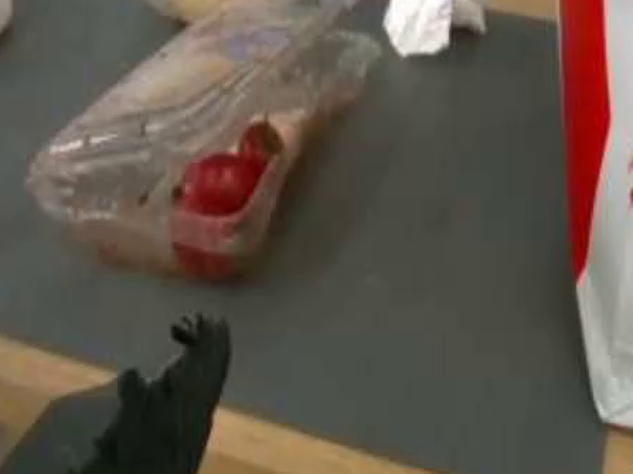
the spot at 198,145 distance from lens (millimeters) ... 373
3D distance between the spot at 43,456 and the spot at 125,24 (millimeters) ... 497
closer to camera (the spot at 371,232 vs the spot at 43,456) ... spot at 43,456
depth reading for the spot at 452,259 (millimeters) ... 337
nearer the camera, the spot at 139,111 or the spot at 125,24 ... spot at 139,111
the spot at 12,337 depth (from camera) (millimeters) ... 321
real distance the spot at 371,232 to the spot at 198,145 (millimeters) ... 93
